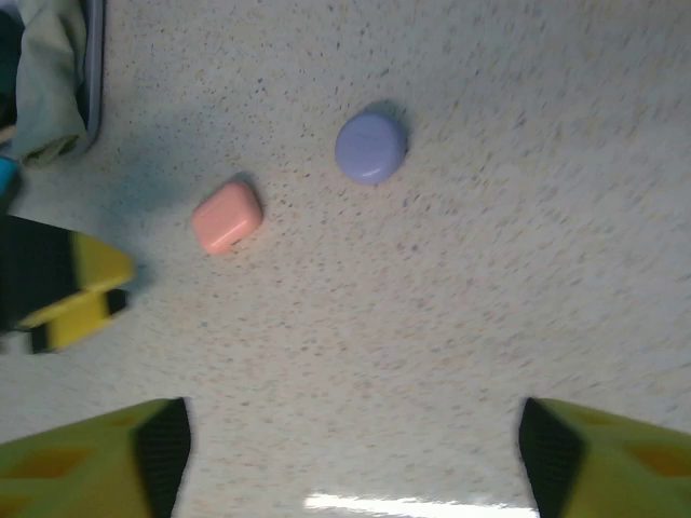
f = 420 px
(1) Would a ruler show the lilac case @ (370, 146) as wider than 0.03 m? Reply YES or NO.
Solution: YES.
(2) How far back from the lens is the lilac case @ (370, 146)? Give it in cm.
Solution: The depth is 27.9 cm.
